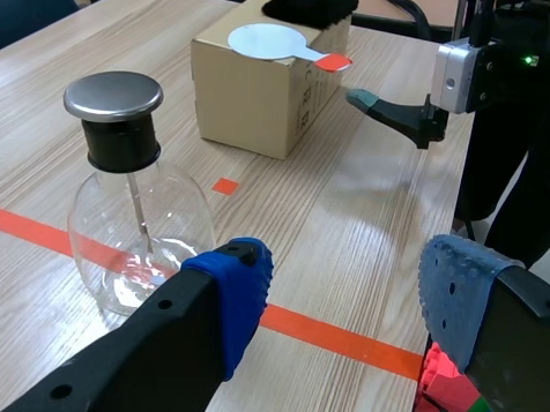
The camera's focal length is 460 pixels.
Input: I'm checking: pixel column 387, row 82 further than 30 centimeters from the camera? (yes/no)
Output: Yes
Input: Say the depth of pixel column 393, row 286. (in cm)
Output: 34.4
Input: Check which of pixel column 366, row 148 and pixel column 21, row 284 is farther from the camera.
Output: pixel column 366, row 148
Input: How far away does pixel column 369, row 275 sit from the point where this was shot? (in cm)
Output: 35.2
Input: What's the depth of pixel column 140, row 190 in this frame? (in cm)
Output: 27.4
